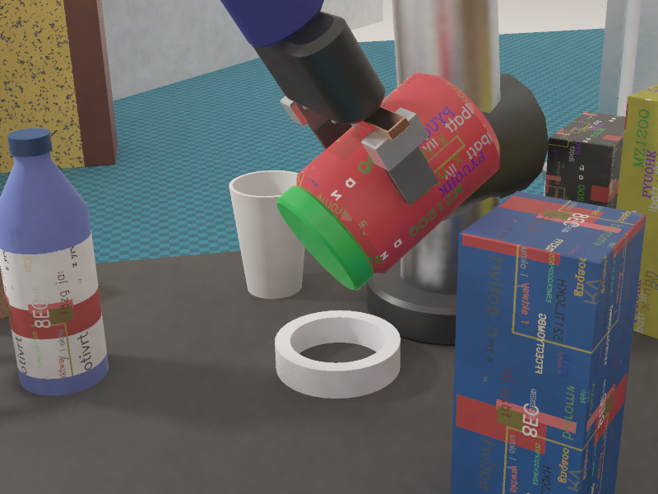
Query: Check if the cup at 266,235 is closer to camera than the bottle at 49,272. Answer yes or no.
Result: no
Query: what is distance between the jar at 365,199 and the point at 262,353
Result: 311 mm
Query: I'm wondering how far the point at 468,86 is from the bottle at 49,272.
Result: 347 mm
Query: Find the distance between the jar at 365,199 and the camera.
Result: 518 mm
Query: How far apart, point to point, are the cup at 266,235 and the point at 343,159?
Result: 338 mm
Query: Estimate how far the point at 584,221 lies from the point at 271,71 in the physical scene.
Result: 187 mm
Query: What's the range from the camera to the point at 262,353?
Result: 797 mm
Query: How far from the camera would you say the point at 468,86 is?
Result: 747 mm
